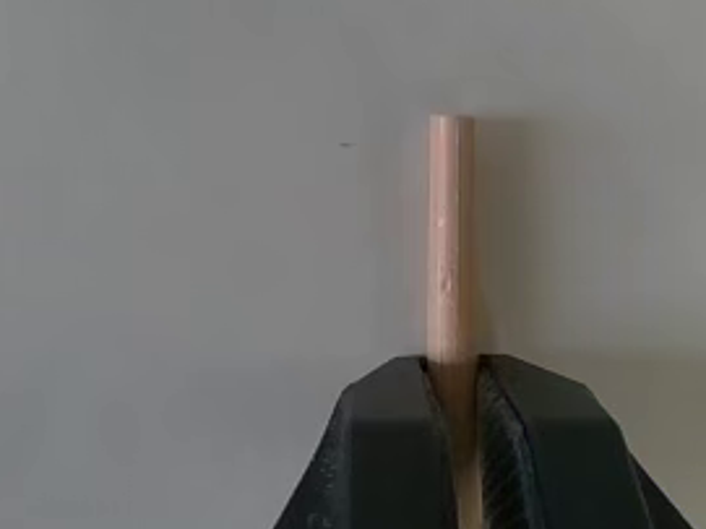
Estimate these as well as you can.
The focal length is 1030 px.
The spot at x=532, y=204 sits 11.2cm from the camera.
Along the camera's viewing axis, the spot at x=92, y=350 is 10.6cm out.
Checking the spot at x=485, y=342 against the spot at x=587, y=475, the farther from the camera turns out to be the spot at x=485, y=342.
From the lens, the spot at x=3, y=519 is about 10.6cm away.
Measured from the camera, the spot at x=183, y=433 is 10.8cm away.
